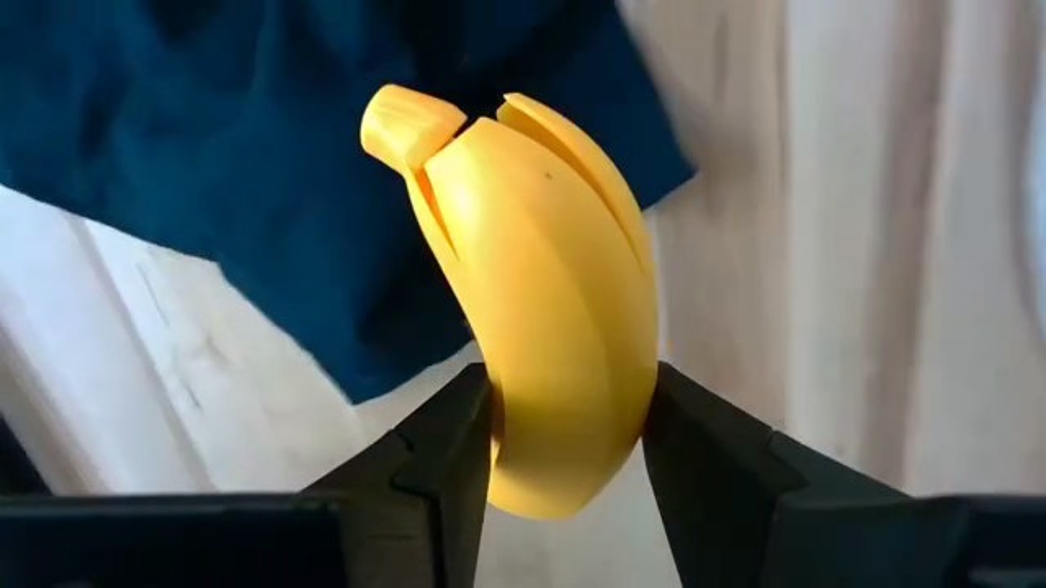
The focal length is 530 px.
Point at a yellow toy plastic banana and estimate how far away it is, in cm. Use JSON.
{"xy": [517, 188], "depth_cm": 7.8}
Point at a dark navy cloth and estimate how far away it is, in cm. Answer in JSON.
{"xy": [183, 103], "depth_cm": 16.5}
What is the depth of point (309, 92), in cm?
14.3
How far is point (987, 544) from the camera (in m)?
0.04
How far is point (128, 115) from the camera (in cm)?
18.1
